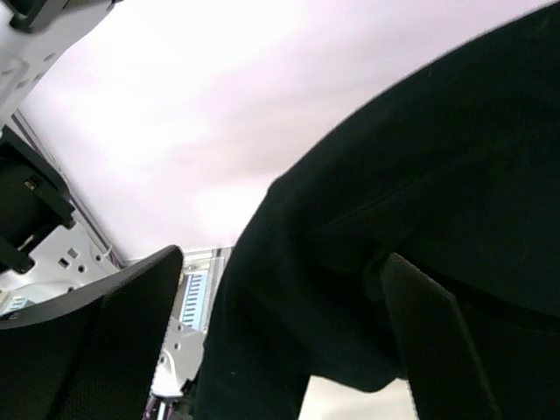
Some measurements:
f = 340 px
Farther one, the spot at pixel (42, 393) or the spot at pixel (438, 16)? Answer in a sentence.
The spot at pixel (438, 16) lies farther out.

Pick the nearer of the spot at pixel (122, 346) and the spot at pixel (363, 64). Answer in a sentence.
The nearer one is the spot at pixel (122, 346).

Compute the depth of the spot at pixel (409, 51) in camera coordinates. Tell me briefly.
45.7 centimeters or so.

What is the true 3D distance from the spot at pixel (438, 16) to the spot at pixel (54, 246)? Tell me briefly.
~49.6 centimeters

